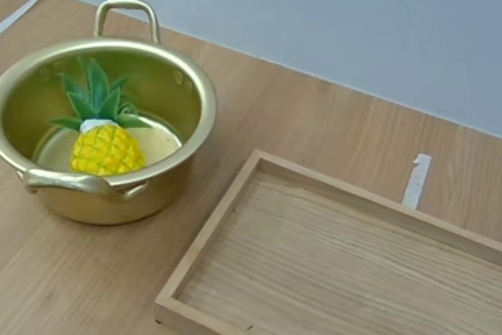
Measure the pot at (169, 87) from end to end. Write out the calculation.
True size ≈ 15.8 cm
Edge pixels: (47, 47), (171, 199)
Size in the image = √((171 - 47)² + (199 - 47)²) = 196 px
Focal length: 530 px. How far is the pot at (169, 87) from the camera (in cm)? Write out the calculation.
Distance = focal length · true size / size in the image = 530 · 15.8 / 196 = 42.7 cm
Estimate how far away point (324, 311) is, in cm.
35.3
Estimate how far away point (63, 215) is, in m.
0.401
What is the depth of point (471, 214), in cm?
42.3
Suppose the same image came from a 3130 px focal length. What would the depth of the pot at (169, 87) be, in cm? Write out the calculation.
Distance = focal length · true size / size in the image = 3130 · 15.8 / 196 = 252.3 cm
